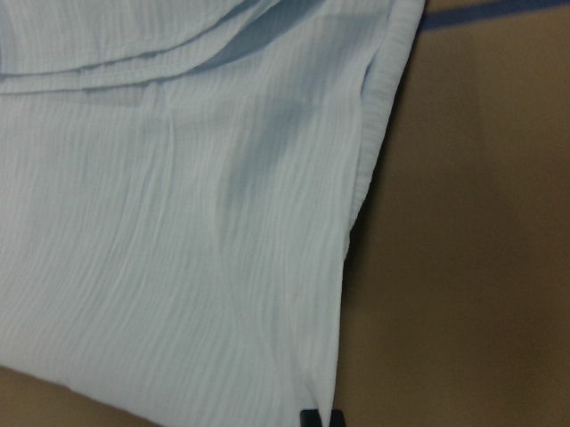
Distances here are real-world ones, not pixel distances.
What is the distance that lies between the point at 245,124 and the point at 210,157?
0.100ft

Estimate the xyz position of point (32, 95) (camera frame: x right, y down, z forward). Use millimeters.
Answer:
(-169, -78, 273)

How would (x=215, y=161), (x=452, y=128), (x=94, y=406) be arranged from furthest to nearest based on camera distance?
(x=94, y=406) → (x=215, y=161) → (x=452, y=128)

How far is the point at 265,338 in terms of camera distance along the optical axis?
0.217 metres

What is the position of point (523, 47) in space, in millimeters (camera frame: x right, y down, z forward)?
(120, -84, 208)

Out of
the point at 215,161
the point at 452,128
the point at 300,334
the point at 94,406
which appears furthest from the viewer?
the point at 94,406

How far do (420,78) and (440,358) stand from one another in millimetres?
149

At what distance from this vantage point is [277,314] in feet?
0.698

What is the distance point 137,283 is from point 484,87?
0.226 metres

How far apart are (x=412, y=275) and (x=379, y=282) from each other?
0.018 metres

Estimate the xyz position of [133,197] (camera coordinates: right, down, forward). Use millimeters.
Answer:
(-95, -9, 257)

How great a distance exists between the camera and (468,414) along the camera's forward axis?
21.3 centimetres

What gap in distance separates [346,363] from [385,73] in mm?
159

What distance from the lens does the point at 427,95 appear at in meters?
0.219

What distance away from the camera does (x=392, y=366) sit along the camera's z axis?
223 millimetres

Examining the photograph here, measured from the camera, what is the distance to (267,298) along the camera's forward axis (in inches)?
8.65

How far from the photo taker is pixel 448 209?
216 mm

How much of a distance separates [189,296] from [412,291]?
0.423ft

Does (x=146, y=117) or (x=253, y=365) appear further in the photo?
(x=146, y=117)

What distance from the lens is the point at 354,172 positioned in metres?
0.206

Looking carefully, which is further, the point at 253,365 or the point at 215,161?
the point at 215,161

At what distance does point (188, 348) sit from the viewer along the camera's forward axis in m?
0.242

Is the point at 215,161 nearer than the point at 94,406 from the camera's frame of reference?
Yes
